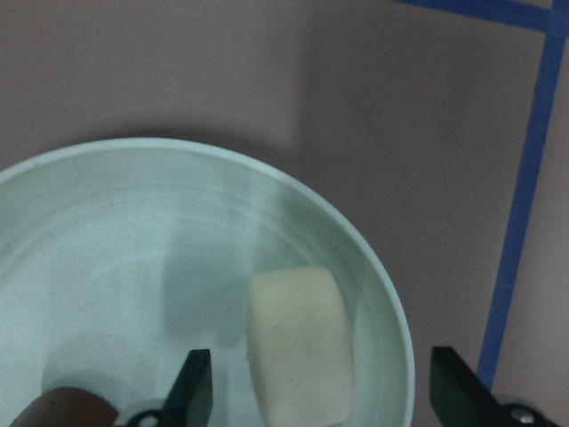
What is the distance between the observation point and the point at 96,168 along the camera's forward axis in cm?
14.4

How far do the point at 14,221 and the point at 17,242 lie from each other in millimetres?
11

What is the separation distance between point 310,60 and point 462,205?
91 mm

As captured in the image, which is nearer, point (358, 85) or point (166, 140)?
point (166, 140)

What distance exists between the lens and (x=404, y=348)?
162 millimetres

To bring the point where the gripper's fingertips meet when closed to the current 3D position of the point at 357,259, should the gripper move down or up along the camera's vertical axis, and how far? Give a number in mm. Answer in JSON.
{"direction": "up", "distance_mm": 40}

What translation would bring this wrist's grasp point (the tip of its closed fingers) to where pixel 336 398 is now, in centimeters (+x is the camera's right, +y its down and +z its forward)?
(0.5, 0.8, -1.4)

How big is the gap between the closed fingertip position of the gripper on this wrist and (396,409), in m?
0.042

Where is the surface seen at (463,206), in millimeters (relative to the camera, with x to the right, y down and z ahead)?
(78, -3, 183)

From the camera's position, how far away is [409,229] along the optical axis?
18.1cm

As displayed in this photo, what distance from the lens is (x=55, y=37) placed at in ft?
0.499

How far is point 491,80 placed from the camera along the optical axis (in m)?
0.176

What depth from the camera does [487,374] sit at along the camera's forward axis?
197 millimetres

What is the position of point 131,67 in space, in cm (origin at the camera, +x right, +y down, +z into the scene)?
(-6.0, -5.6, 15.7)

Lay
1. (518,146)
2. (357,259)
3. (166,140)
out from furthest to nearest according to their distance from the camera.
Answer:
(518,146) > (357,259) > (166,140)

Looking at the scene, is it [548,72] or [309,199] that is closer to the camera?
[309,199]

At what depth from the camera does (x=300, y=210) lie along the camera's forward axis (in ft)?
0.513

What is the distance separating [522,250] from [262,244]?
4.74 inches

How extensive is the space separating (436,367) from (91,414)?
129mm

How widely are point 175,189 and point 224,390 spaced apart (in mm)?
91

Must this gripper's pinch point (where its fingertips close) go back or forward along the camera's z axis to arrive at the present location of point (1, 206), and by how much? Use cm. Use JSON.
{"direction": "back", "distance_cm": 1.9}

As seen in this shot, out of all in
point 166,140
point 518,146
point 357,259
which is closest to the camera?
point 166,140

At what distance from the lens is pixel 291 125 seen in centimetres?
16.8

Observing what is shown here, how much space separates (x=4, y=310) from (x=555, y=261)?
240mm

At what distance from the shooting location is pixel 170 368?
17.5 cm

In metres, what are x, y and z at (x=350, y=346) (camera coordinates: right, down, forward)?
(0.022, 0.048, 0.148)
